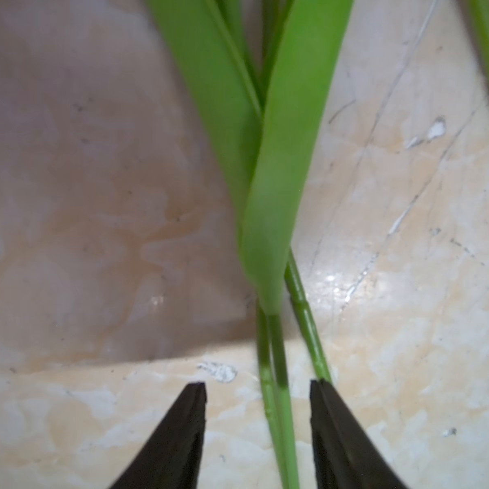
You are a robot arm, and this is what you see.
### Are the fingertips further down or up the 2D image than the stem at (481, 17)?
Down

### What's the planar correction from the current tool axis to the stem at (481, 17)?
Right by 72mm and up by 108mm

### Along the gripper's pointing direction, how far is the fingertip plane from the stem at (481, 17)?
46mm

